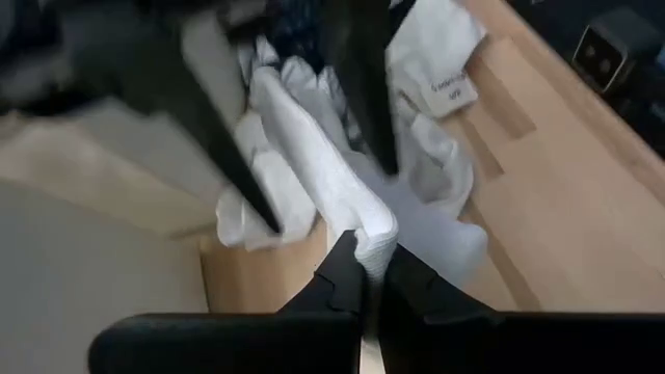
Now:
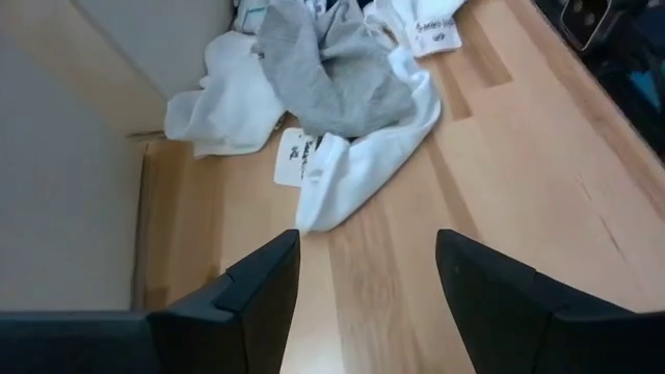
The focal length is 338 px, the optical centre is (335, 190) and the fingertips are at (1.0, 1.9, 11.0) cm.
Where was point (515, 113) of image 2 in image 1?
[548, 166]
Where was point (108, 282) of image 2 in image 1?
out of view
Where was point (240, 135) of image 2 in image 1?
[287, 223]
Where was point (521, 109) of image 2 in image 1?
[552, 161]
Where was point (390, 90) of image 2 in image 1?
[424, 172]
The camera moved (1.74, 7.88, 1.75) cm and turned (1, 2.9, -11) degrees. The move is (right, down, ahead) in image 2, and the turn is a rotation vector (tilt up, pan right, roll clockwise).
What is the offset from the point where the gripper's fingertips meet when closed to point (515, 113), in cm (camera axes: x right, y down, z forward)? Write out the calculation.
Same point in image 1: (548, 166)
Lens distortion: small
Corrected for the turn = (548, 166) rotated by (-1, -2.9, 11) degrees = (525, 211)
Shift in y = 211 - 113 = 98 px
Pixels from centre = 211 - 190 = 21 px
Depth = (focal length * move down - pixels from centre * move ahead) / shift = (338 * 7.88 - 21 * 1.75) / 98 = (2663.44 - 36.75) / 98 = 2626.69 / 98 = 26.8 cm
Right of the camera ~ 14.5 cm
Down from the camera ~ -6.1 cm
Offset = (right, down, depth) - fingertips = (14.5, -6.1, 26.8) - (1.0, 1.9, 11.0) = (13.5, -8.0, 15.8) cm
Between the fingers? no
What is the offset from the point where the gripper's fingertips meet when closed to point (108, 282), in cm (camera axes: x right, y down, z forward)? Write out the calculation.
Same point in image 1: out of view, so can't triangulate
Estimated depth ~ 25.4 cm
Right of the camera ~ -17.3 cm
Down from the camera ~ 7.0 cm
Offset = (right, down, depth) - fingertips = (-17.3, 7.0, 25.4) - (1.0, 1.9, 11.0) = (-18.3, 5.1, 14.4) cm
Between the fingers? no
